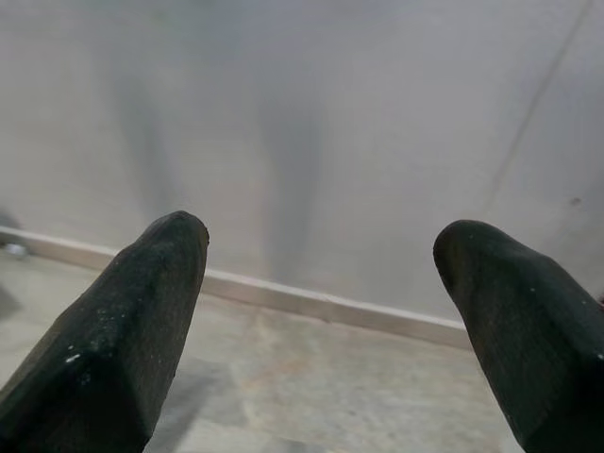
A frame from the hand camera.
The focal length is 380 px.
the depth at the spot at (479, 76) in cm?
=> About 52.4 cm
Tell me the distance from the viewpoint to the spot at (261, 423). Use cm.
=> About 78.0 cm
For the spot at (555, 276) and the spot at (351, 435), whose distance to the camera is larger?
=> The spot at (351, 435)
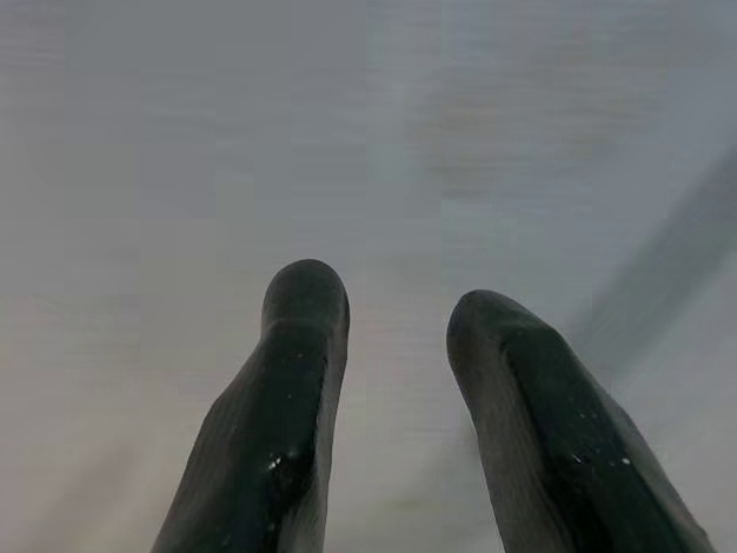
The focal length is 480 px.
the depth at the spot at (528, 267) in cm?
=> About 15.6 cm
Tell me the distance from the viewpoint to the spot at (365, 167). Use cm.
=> About 13.1 cm
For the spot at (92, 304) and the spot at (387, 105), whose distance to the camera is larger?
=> The spot at (92, 304)
